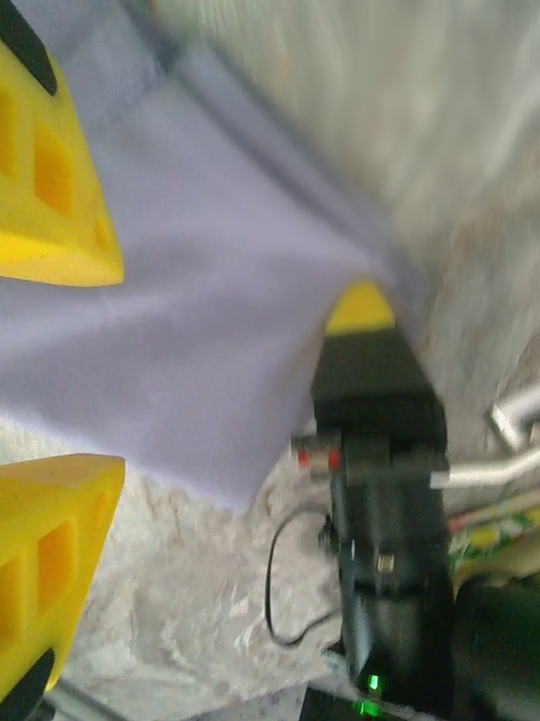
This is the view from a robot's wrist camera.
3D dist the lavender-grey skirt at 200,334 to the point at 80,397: 72 mm
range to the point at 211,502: 349 mm
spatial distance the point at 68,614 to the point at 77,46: 202 mm
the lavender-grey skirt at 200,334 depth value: 246 mm
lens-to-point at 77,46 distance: 179 mm
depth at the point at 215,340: 249 mm
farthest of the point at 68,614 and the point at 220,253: the point at 220,253
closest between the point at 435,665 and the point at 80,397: the point at 435,665
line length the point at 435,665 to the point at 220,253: 218 mm
